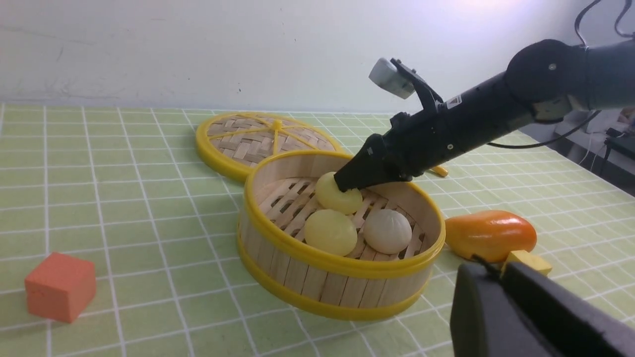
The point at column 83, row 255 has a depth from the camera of 41.0 cm.
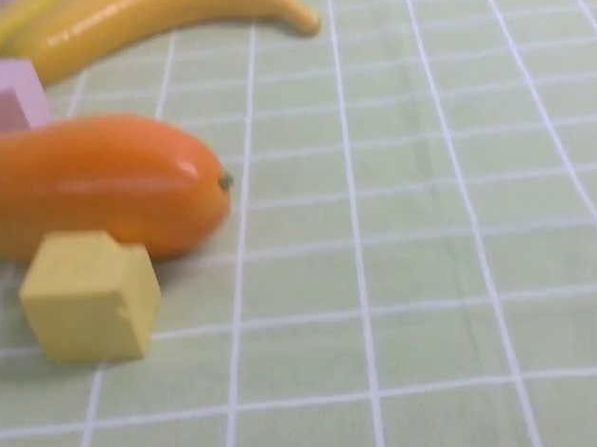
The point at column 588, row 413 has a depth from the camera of 26.5 cm.
